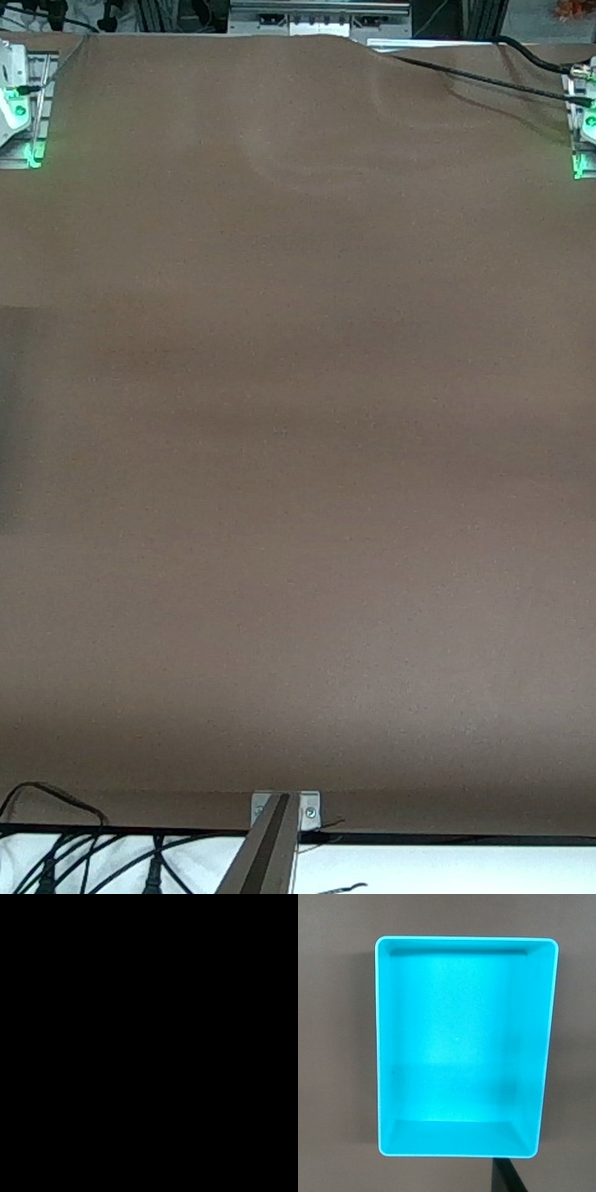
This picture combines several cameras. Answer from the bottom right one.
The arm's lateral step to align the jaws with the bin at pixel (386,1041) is 3.5cm to the left.
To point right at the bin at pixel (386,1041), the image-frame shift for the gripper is up.
